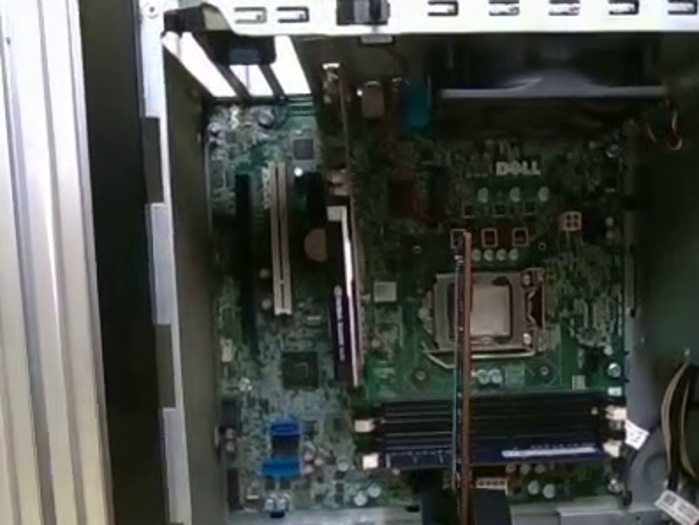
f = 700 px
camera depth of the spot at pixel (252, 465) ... 41.5 centimeters
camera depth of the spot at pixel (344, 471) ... 41.4 centimeters
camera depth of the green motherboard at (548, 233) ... 41.1 centimeters
